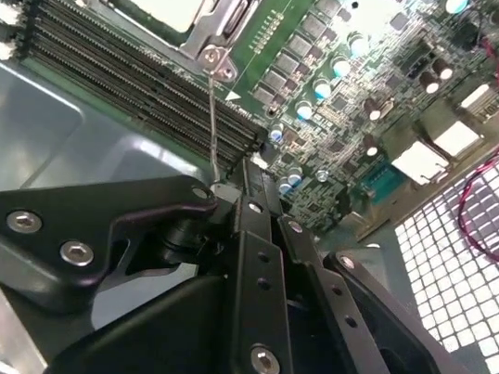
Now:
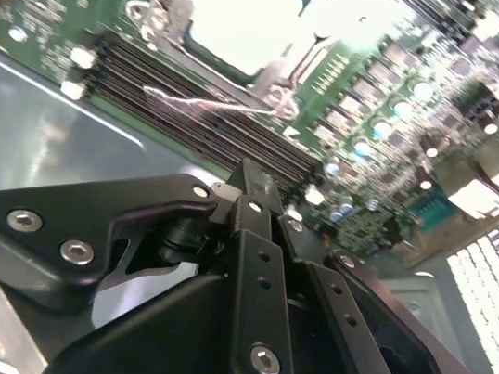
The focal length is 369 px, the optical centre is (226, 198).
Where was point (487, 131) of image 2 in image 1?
[428, 90]
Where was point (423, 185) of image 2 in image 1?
[369, 151]
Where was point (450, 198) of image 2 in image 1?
[394, 162]
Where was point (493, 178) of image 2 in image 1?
[436, 140]
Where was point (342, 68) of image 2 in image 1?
[277, 24]
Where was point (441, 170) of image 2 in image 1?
[389, 136]
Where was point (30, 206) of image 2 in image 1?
on the gripper
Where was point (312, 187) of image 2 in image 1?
[256, 155]
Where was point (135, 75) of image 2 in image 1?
[67, 35]
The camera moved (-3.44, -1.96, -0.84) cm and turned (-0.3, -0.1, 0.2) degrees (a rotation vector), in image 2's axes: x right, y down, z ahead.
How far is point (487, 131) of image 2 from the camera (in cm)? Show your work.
In image 1: (428, 90)
Lens distortion: small
Corrected for the turn = (428, 90) rotated by (0.3, 0.1, -0.2) degrees = (429, 87)
Disparity in x = 429 − 487 = -58 px
Pixels from centre = 429 − 226 = 203 px
Depth = (focal length × move right − pixels from centre × move ahead) ÷ disparity = (369 × (-3.44) − 203 × (-0.84)) ÷ (-58) = (-1269.36 − (-170.52)) ÷ (-58) = -1098.84 ÷ (-58) = 18.9 cm
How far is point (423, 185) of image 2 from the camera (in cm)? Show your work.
In image 1: (369, 151)
Lens distortion: small
Corrected for the turn = (369, 151) rotated by (0.3, 0.1, -0.2) degrees = (370, 149)
Disparity in x = 370 − 423 = -53 px
Pixels from centre = 370 − 226 = 144 px
Depth = (focal length × move right − pixels from centre × move ahead) ÷ disparity = (369 × (-3.44) − 144 × (-0.84)) ÷ (-53) = (-1269.36 − (-120.96)) ÷ (-53) = -1148.4 ÷ (-53) = 21.7 cm
